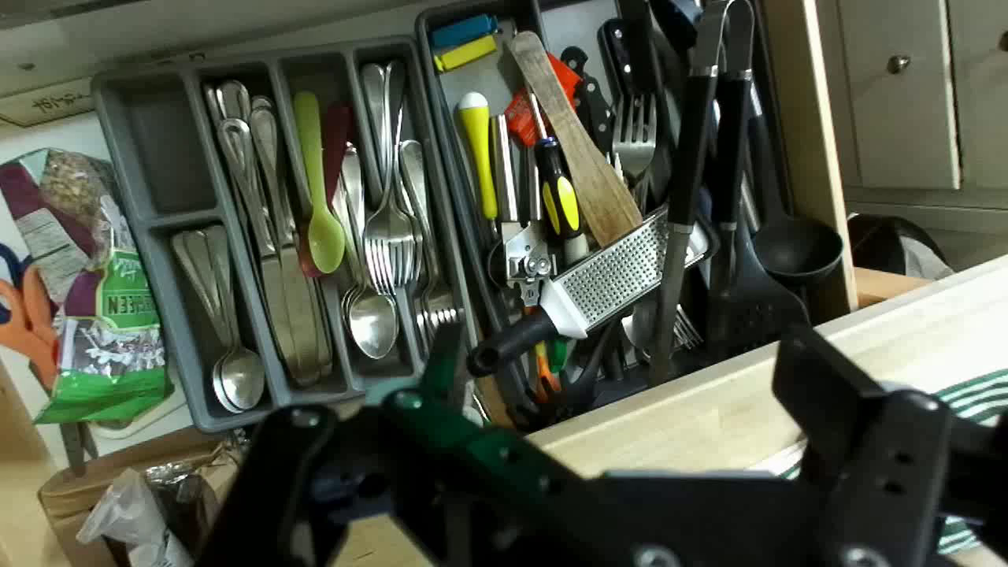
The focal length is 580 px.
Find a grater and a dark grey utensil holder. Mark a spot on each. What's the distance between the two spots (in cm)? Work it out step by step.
Grater: pixel (614, 271), depth ≈ 55.8 cm
Dark grey utensil holder: pixel (161, 150), depth ≈ 49.3 cm
Gap in the image plane ≈ 41.1 cm
Depth gap = 55.8 - 49.3 = 6.5 cm
Total distance = √(gap in the image plane² + depth gap²) = √(41.1² + 6.5²) = 41.6 cm
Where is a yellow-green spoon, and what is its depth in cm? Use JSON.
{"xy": [324, 237], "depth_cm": 51.5}
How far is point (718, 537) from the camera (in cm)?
8.3
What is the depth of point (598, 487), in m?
0.09
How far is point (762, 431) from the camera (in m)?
0.47
